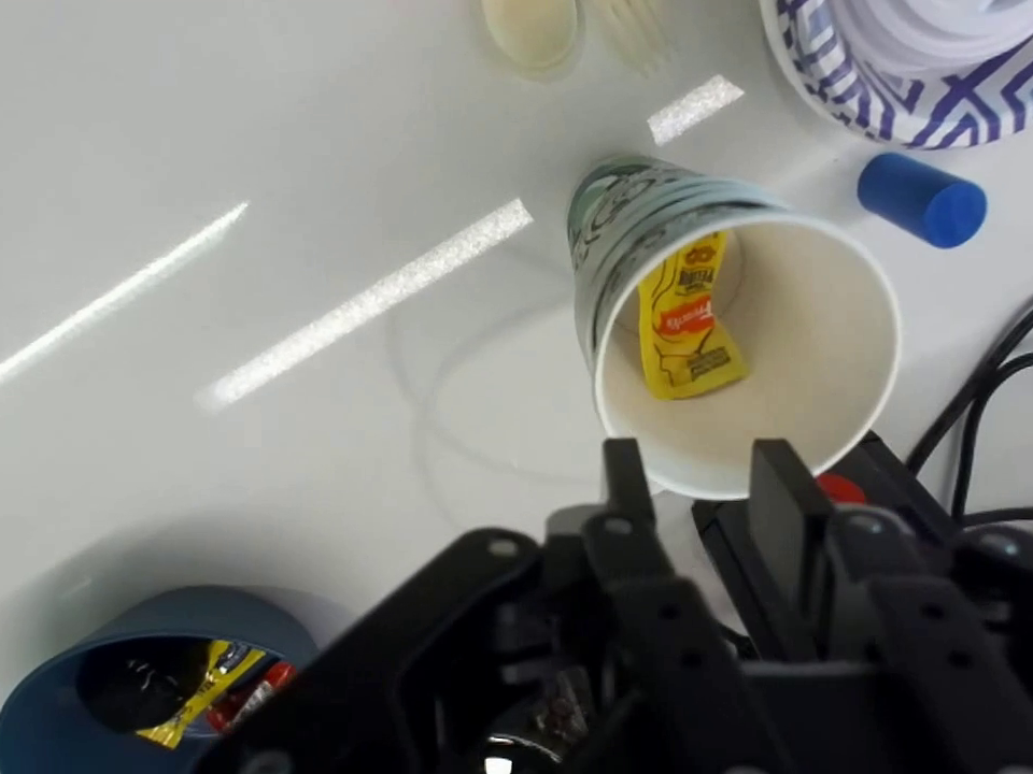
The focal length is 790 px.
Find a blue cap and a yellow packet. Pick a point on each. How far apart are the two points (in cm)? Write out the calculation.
Blue cap: at (915, 195), depth ~ 34.3 cm
Yellow packet: at (690, 353), depth ~ 31.3 cm
Offset in the image plane ~ 12.4 cm
Depth offset = 34.3 - 31.3 = 3.0 cm
Straight-line distance = sqrt(offset in the image plane**2 + depth offset**2) = sqrt(12.4**2 + 3.0**2) = 12.8 cm
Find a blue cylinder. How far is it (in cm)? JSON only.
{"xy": [50, 734], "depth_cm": 41.5}
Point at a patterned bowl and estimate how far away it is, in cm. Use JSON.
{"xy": [958, 109], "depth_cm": 31.0}
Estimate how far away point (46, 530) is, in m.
0.413
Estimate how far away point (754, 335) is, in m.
0.305
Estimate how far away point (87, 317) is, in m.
0.363
